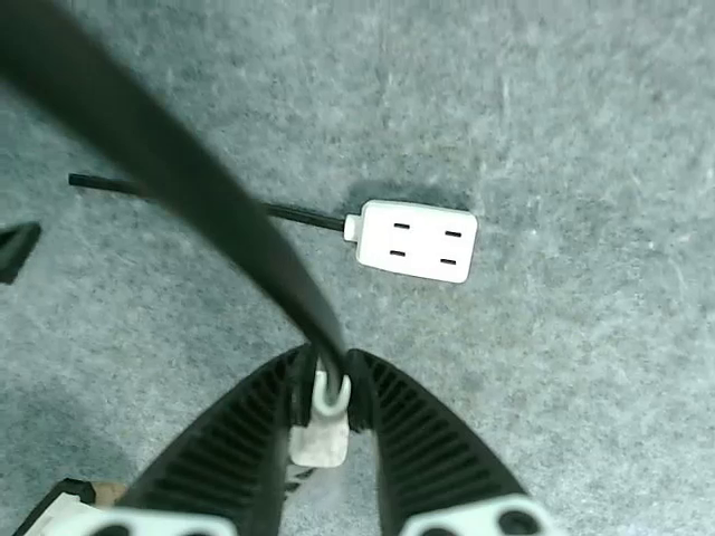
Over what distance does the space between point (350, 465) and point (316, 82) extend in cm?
18.7

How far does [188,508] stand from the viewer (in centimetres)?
7.9

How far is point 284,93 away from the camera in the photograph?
21.7 cm

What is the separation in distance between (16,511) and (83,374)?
10.0 cm

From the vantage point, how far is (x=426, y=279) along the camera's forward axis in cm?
23.2

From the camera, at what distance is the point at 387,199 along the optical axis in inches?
8.83

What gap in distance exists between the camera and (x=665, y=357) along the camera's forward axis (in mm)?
234

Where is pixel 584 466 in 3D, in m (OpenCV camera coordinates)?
(0.107, 0.099, 0.253)

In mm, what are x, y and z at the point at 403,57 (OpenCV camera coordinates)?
(13, -88, 211)

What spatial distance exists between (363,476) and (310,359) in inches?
6.65

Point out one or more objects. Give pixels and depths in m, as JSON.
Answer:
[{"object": "white two-outlet socket", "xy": [416, 239], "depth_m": 0.212}, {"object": "white two-prong plug", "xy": [321, 429], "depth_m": 0.119}]

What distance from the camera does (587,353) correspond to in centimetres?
23.6

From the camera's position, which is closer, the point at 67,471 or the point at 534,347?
the point at 534,347

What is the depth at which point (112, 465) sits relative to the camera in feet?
0.874

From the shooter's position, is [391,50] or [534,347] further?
[534,347]

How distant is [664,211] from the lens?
0.218m

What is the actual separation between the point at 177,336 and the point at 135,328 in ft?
0.068

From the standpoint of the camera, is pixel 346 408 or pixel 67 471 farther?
pixel 67 471
